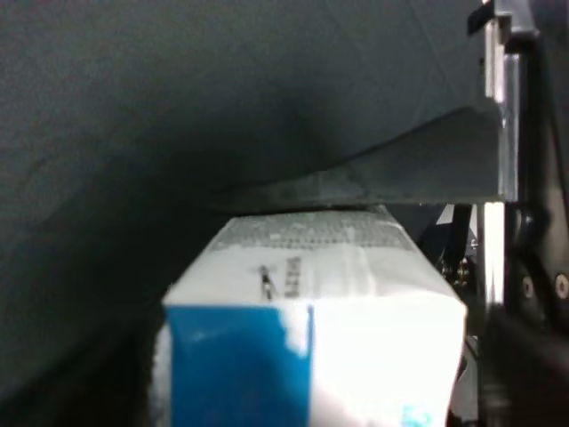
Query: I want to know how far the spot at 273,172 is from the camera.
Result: 36.3 centimetres
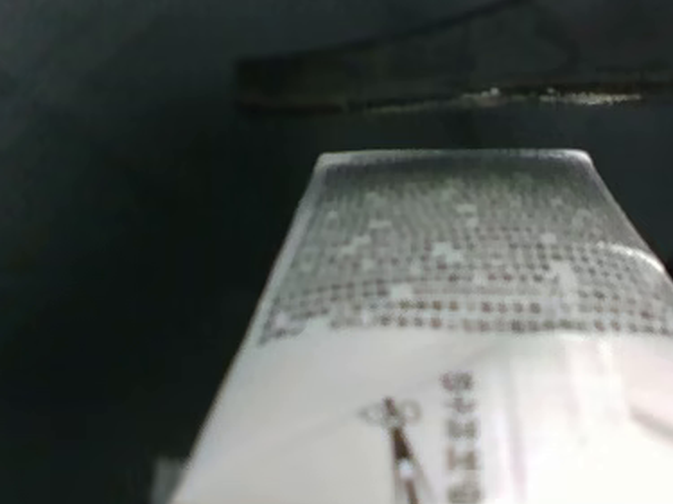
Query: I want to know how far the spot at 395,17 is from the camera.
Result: 37.6 centimetres
